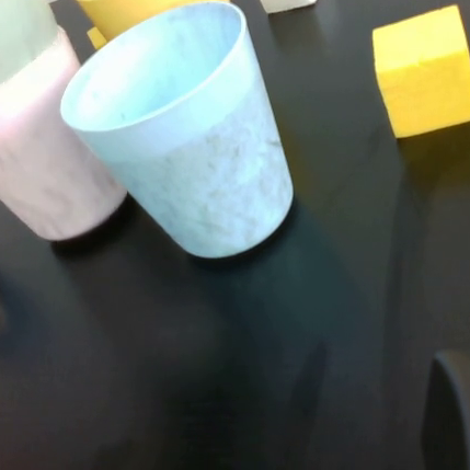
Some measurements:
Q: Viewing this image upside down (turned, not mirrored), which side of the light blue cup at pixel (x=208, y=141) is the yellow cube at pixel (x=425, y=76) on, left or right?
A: Left
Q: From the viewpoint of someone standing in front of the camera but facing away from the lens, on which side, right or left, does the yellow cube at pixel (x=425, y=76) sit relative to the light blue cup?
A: Right
